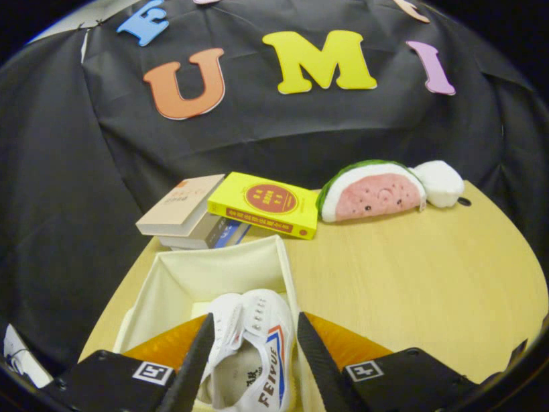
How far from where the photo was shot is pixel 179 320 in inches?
10.54

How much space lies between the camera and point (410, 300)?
280 millimetres

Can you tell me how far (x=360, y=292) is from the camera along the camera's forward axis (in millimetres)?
325

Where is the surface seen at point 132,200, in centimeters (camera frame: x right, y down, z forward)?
(-62.9, -4.2, 81.2)

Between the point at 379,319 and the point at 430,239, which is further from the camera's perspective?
the point at 430,239

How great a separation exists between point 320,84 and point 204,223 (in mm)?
630

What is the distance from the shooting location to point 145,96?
24.88 inches

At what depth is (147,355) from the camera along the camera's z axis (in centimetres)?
6.7

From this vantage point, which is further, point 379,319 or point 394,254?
point 394,254

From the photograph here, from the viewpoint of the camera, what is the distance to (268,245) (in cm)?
26.6

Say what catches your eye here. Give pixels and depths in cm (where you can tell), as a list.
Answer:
- pale wooden bench (428, 279): 30.5 cm
- cream fabric storage box (200, 279): 30.1 cm
- white canvas shoe (254, 359)
- yellow book (264, 204): 49.5 cm
- plush watermelon slice (375, 192): 46.8 cm

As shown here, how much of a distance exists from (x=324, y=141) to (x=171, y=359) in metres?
0.776

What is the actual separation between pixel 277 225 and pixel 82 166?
2.622ft

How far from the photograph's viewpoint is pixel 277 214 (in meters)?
0.475

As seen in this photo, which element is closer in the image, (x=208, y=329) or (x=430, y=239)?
(x=208, y=329)

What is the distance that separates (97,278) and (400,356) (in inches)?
37.47

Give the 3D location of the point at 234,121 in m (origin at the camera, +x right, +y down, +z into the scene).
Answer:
(-0.136, -0.348, 0.702)

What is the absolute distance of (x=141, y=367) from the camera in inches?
1.99
